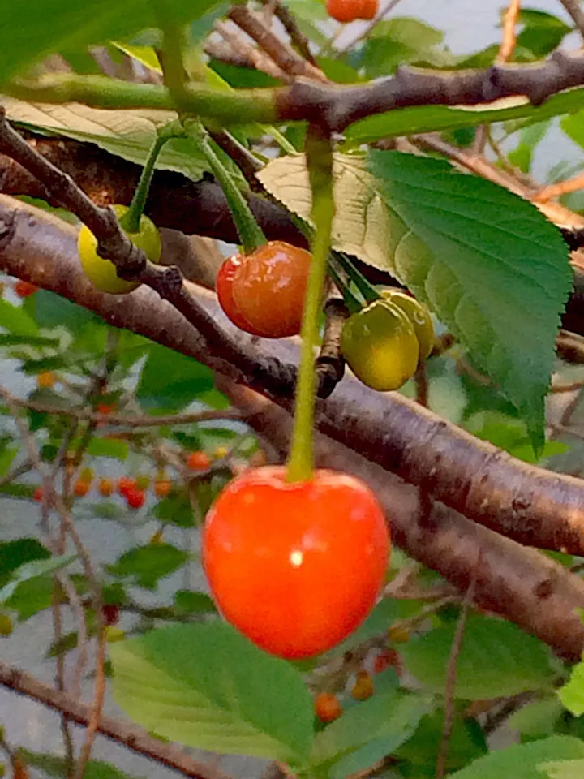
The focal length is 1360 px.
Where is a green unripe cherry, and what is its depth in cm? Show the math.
Pixel: (380, 346)
Edges: (369, 305), (392, 389)
Size in the image = √((392 - 369)² + (389 - 305)²) = 87 px
Actual size ≈ 1.2 cm
Depth = focal length × actual size / size in the image = 1360 × 1.2 / 87 = 18.8 cm
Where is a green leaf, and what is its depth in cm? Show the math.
Pixel: (453, 258)
Edges: (290, 156), (553, 341)
Size in the image = √((553 - 290)² + (341 - 156)²) = 322 px
Actual size ≈ 3.9 cm
Depth = focal length × actual size / size in the image = 1360 × 3.9 / 322 = 16.5 cm
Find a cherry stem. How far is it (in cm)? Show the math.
Pixel: (311, 300)
Edges: (299, 480), (324, 132)
Size in the image = √((324 - 299)² + (480 - 132)²) = 349 px
Actual size ≈ 4.0 cm
Depth = focal length × actual size / size in the image = 1360 × 4.0 / 349 = 15.6 cm
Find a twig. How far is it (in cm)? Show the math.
Pixel: (331, 348)
Edges: (325, 397), (337, 298)
Size in the image = √((337 - 325)² + (397 - 298)²) = 100 px
Actual size ≈ 1.4 cm
Depth = focal length × actual size / size in the image = 1360 × 1.4 / 100 = 19.0 cm
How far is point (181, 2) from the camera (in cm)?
13.1
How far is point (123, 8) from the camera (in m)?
0.13
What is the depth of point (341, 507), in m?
0.16
